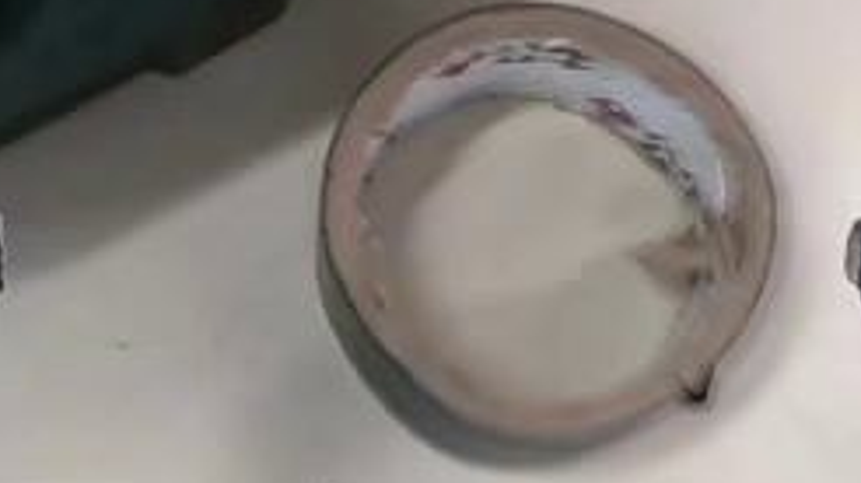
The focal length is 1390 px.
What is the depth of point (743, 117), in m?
0.16
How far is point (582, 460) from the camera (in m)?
0.15
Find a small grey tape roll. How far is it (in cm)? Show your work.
Pixel: (579, 64)
Edge pixels: (320, 232), (775, 232)
Span in the image = 775 - 320 = 455 px
Physical span ≈ 5.0 cm
Distance from the camera = focal length · physical span / span in the image = 1390 · 5.0 / 455 = 15.3 cm
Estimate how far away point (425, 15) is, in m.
0.17
